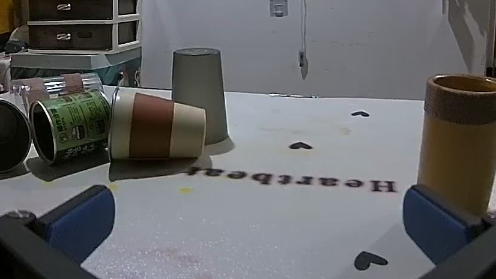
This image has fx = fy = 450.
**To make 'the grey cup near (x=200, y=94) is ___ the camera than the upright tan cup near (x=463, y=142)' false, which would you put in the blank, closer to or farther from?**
closer to

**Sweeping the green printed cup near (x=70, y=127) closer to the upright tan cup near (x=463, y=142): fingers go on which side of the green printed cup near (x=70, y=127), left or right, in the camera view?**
left

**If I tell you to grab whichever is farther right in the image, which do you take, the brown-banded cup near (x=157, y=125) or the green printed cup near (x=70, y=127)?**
the brown-banded cup

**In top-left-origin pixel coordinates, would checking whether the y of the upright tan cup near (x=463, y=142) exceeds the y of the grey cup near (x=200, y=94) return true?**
yes

